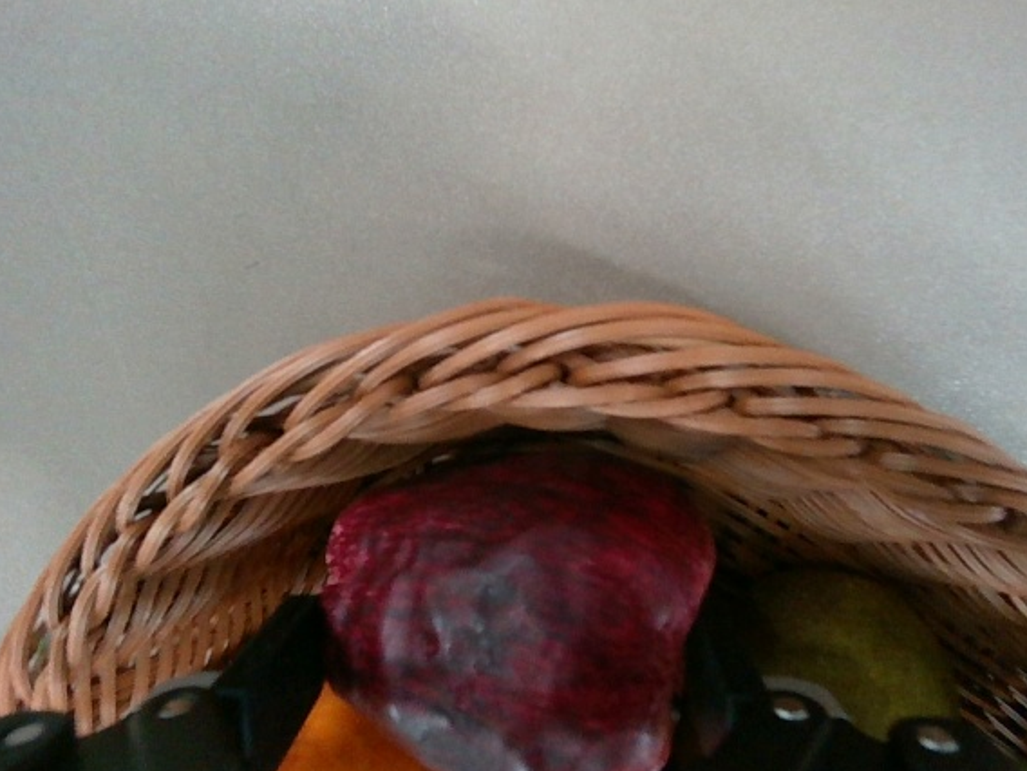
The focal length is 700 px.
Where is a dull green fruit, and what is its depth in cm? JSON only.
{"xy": [850, 634], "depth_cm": 14.6}
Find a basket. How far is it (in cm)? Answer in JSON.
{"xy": [561, 364], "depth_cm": 11.5}
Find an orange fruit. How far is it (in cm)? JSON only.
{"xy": [335, 762], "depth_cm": 14.7}
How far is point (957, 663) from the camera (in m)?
0.187
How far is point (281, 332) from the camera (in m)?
0.183
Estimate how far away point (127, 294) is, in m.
0.183
